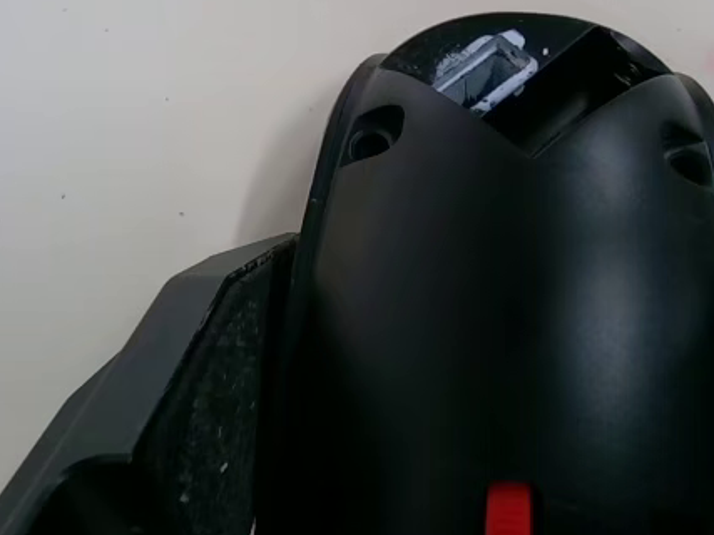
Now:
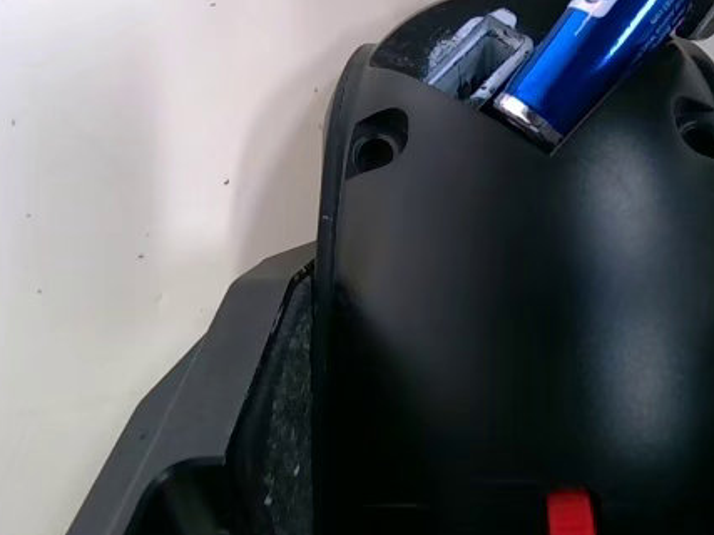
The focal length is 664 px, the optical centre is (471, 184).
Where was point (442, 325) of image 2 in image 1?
moved
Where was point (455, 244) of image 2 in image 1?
moved
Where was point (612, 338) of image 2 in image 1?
moved
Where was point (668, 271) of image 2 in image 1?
moved
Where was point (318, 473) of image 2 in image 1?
on the gripper
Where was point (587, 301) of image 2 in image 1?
moved
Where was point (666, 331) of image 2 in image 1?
moved
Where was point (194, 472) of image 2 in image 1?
on the gripper
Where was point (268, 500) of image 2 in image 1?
on the gripper
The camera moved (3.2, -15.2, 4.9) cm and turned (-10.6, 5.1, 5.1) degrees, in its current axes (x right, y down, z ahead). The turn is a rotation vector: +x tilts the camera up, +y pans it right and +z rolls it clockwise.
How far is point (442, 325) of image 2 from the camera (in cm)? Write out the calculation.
Same point in image 1: it moved, so can't triangulate
Estimated depth ~ 7.5 cm
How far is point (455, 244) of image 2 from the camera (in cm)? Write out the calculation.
Same point in image 1: it moved, so can't triangulate
Estimated depth ~ 7.7 cm
